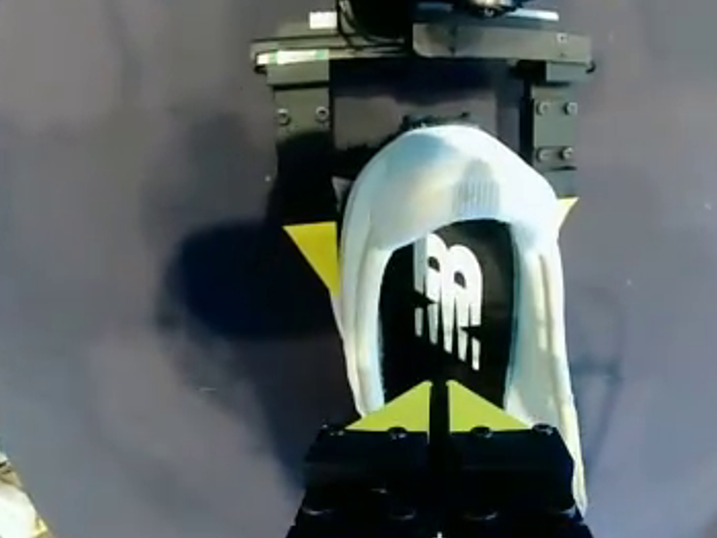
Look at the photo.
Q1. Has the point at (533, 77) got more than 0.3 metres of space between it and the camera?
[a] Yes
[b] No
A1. [b] No

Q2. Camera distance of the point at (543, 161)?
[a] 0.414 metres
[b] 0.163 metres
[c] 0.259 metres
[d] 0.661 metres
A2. [b] 0.163 metres

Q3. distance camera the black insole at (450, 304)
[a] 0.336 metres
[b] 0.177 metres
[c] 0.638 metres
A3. [b] 0.177 metres

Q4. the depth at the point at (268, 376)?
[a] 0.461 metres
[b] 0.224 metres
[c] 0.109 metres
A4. [b] 0.224 metres

